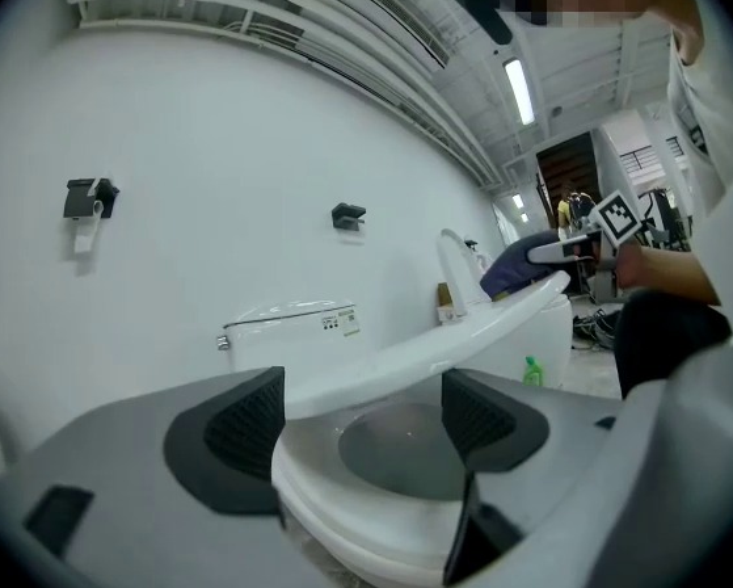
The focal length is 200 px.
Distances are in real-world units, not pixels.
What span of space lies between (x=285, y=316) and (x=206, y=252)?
42.9 centimetres

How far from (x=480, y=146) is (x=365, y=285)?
2962 millimetres

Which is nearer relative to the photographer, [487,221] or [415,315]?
[415,315]

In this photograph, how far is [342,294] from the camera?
0.938 metres

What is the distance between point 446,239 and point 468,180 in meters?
2.886

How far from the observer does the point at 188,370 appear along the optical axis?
496 mm

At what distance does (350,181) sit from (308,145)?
0.331m

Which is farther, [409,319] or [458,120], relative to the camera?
[458,120]

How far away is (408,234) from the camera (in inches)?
54.64

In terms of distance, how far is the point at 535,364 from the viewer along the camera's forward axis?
0.699m

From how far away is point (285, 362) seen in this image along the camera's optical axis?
0.435 metres

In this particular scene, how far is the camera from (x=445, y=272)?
1.036m

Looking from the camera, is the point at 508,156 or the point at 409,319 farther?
the point at 508,156

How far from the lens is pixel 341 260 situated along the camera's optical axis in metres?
0.965

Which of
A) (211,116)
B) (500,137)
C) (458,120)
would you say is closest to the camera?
(211,116)

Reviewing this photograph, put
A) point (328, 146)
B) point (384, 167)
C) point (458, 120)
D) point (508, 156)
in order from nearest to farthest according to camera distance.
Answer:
point (328, 146), point (384, 167), point (458, 120), point (508, 156)

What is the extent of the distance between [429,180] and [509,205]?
4415mm

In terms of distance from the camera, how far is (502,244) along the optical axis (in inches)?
152.43

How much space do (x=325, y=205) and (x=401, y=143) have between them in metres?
1.370

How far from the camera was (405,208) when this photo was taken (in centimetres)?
142.9

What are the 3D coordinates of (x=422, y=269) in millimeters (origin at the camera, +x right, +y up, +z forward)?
(417, 176, 1425)

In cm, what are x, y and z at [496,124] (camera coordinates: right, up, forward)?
(200.4, 252.3, 205.9)

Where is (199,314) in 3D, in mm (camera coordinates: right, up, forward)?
(-555, -79, 547)
